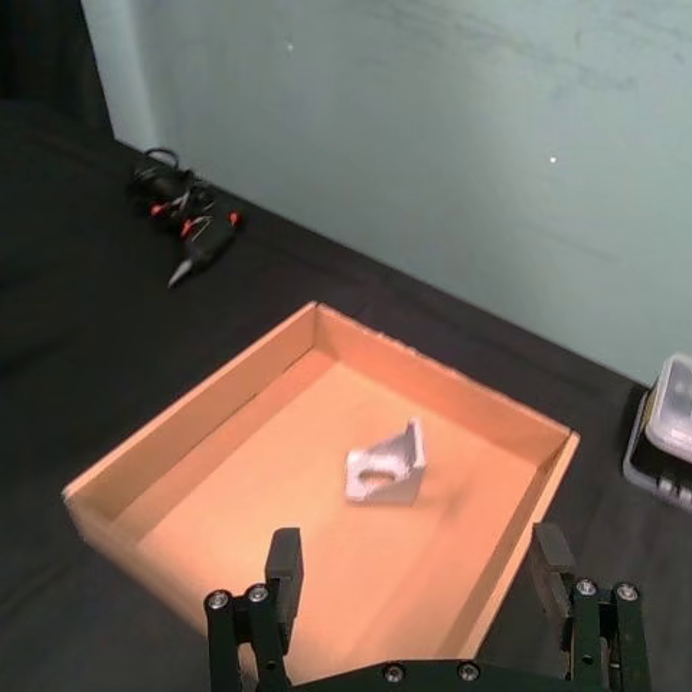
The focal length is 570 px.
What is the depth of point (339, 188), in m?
0.865
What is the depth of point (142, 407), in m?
0.368
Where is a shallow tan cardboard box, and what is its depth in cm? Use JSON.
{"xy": [238, 462], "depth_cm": 34.4}
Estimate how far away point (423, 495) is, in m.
0.343
